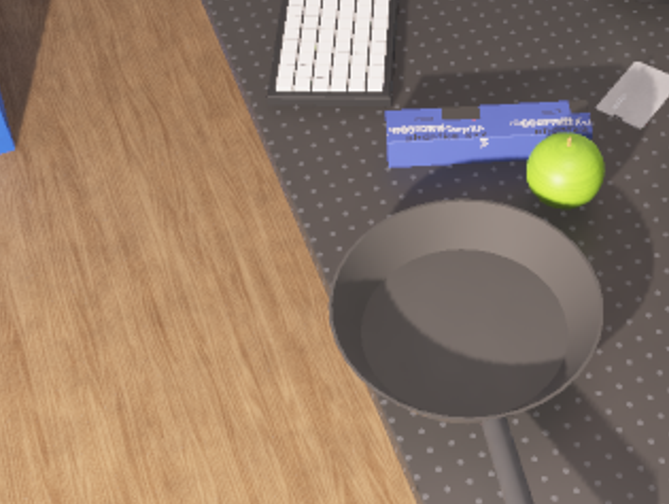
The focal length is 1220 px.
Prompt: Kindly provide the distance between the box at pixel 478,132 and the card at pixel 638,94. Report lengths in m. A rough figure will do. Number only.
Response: 0.2

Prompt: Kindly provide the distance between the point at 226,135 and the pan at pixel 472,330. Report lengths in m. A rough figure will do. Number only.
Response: 1.3

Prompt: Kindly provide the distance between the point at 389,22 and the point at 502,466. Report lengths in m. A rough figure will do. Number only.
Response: 0.6

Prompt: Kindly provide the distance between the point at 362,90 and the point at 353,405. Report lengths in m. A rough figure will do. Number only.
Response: 0.8

